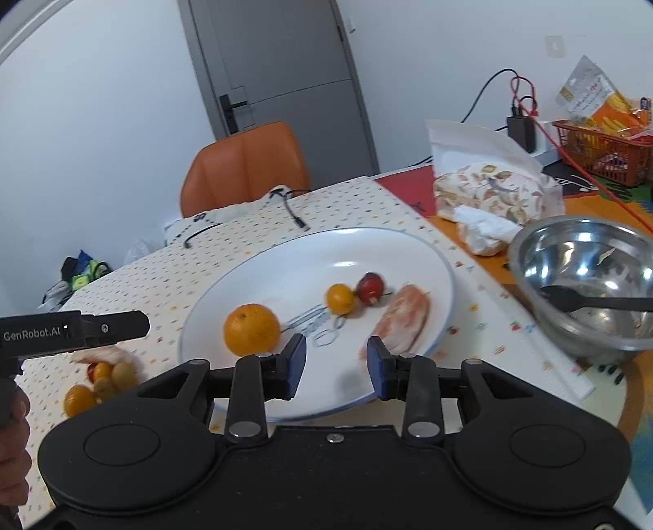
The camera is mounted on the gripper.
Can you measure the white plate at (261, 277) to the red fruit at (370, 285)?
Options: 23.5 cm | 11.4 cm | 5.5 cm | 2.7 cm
11.4 cm
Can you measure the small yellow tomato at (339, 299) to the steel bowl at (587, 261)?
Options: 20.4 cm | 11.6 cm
20.4 cm
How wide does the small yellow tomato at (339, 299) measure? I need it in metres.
0.024 m
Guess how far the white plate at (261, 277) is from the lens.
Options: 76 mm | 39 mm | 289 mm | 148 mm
289 mm
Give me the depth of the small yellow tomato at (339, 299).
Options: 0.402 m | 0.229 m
0.229 m
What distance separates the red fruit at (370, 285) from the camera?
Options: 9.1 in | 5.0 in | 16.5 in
9.1 in
